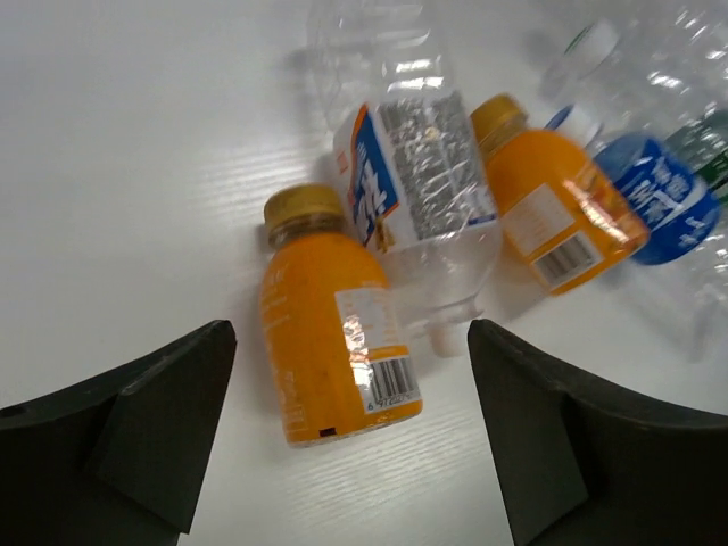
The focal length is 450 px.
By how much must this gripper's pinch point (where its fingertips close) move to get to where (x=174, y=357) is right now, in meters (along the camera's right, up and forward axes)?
(-0.041, -0.003, -0.041)

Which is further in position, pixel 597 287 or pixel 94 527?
pixel 597 287

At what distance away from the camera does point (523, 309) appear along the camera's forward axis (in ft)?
0.952

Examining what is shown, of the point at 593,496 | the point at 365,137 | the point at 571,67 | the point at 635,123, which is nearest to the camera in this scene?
the point at 593,496

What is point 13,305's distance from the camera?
0.653 ft

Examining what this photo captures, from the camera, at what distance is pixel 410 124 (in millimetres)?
205

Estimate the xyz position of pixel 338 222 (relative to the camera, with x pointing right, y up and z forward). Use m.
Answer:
(-0.014, 0.028, 0.217)

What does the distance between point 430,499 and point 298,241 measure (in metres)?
0.168

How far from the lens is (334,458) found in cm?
23.9

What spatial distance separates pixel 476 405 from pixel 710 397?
8.23 inches

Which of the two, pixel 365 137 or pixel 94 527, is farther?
pixel 365 137

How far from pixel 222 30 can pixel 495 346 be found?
230 millimetres

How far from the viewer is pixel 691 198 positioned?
10.44 inches

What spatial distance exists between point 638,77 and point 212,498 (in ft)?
1.299

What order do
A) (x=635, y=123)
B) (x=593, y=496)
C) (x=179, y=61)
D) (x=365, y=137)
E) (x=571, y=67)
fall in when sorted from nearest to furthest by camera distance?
(x=593, y=496) < (x=365, y=137) < (x=179, y=61) < (x=571, y=67) < (x=635, y=123)

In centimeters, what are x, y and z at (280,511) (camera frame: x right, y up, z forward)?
(-4.5, -11.9, 22.7)

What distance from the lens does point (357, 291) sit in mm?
188

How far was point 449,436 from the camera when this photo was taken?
0.263 metres

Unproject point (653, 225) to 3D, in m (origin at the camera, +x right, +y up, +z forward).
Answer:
(0.176, 0.033, 0.271)

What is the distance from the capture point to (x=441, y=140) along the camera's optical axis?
20.9 cm

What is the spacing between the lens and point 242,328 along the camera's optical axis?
231 mm

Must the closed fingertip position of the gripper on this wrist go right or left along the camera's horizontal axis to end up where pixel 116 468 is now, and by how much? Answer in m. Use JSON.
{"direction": "left", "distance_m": 0.041}

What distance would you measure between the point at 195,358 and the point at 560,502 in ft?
0.303

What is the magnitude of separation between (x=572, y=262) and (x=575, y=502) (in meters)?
0.181

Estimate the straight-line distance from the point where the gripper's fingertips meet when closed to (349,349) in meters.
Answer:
0.032

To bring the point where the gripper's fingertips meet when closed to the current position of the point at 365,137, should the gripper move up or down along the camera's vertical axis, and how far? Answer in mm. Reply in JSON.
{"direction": "up", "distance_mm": 83}

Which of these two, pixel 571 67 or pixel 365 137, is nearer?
pixel 365 137
